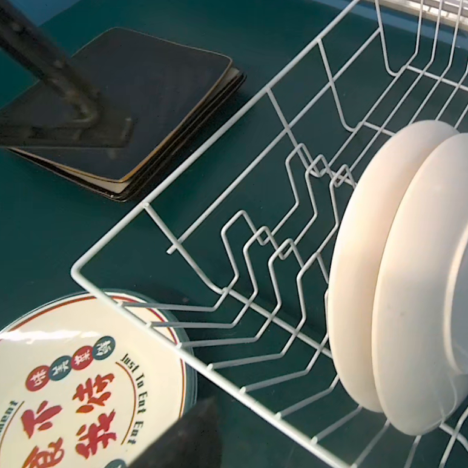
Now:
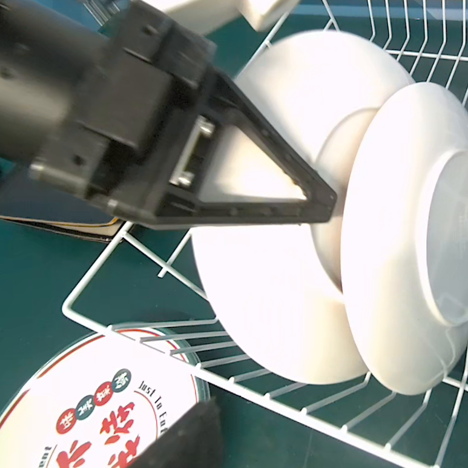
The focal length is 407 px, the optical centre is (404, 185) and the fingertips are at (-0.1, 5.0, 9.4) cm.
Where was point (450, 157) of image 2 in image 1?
out of view
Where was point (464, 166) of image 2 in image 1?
out of view
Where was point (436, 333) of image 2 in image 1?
[442, 379]
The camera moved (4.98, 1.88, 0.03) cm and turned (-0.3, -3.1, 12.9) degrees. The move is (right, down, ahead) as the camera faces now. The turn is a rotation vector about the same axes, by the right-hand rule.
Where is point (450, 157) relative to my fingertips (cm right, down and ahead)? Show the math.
In image 1: out of view, so can't triangulate
Estimated depth ≈ 25.2 cm
Right of the camera = (x − centre x) × depth ÷ focal length = (450 − 404) × 25.2 ÷ 407 = 2.8 cm
Down from the camera = (y − centre y) × depth ÷ focal length = (157 − 185) × 25.2 ÷ 407 = -1.7 cm
From the fingertips = (right, down, depth) − fingertips = (2.8, -1.7, 25.2) − (-0.1, 5.0, 9.4) = (2.9, -6.7, 15.8) cm
Is that point where the fingertips would close? no
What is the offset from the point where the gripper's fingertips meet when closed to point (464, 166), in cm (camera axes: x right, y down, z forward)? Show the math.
In image 1: out of view, so can't triangulate
Estimated depth ≈ 26.9 cm
Right of the camera = (x − centre x) × depth ÷ focal length = (464 − 404) × 26.9 ÷ 407 = 4.0 cm
Down from the camera = (y − centre y) × depth ÷ focal length = (166 − 185) × 26.9 ÷ 407 = -1.3 cm
From the fingertips = (right, down, depth) − fingertips = (4.0, -1.3, 26.9) − (-0.1, 5.0, 9.4) = (4.1, -6.3, 17.5) cm
Is that point where the fingertips would close? no
